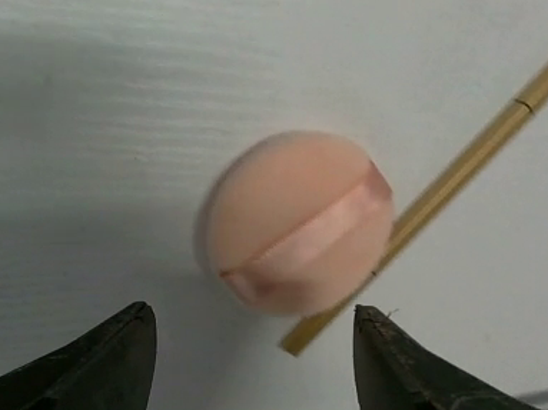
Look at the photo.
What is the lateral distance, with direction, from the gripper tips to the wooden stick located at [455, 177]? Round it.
7 centimeters to the right.
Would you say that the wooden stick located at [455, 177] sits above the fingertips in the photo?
Yes.
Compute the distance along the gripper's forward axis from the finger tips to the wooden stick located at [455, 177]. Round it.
6 centimeters.
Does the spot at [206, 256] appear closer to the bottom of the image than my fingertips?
No.
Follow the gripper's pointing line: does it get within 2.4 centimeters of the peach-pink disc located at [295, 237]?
Yes.
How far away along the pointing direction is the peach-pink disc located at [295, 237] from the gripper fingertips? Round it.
3 centimeters.
